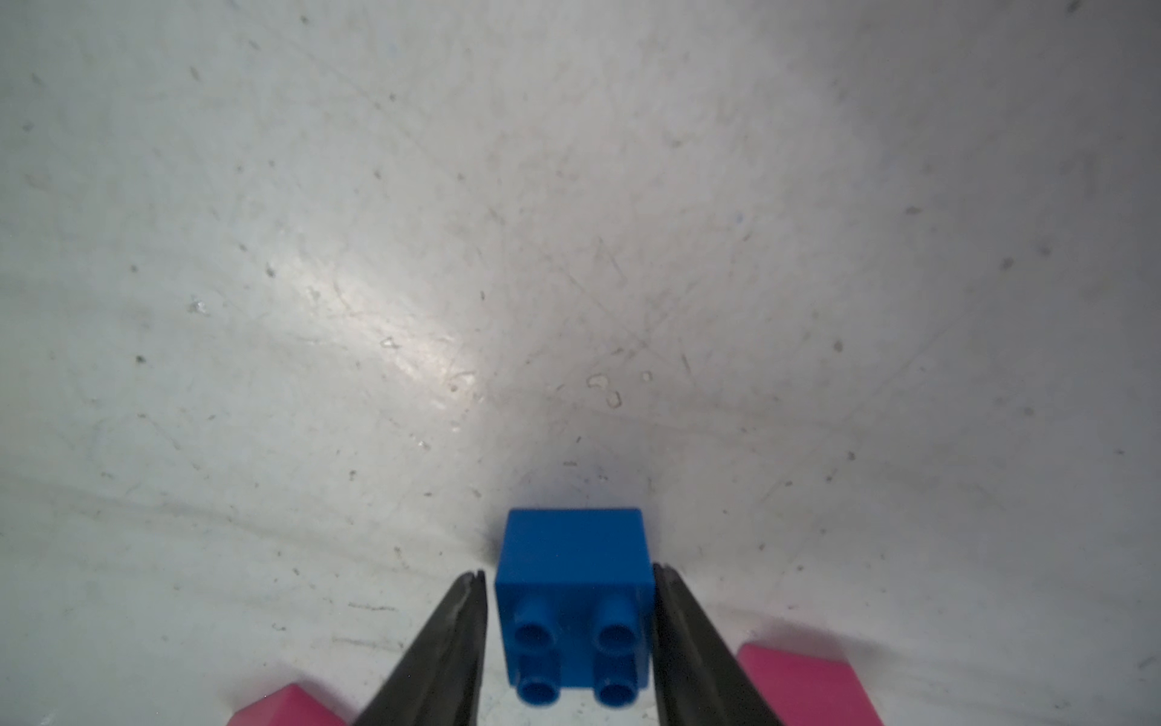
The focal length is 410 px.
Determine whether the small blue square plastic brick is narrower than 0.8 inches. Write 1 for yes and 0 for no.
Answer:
0
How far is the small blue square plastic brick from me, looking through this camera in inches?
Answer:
3.1
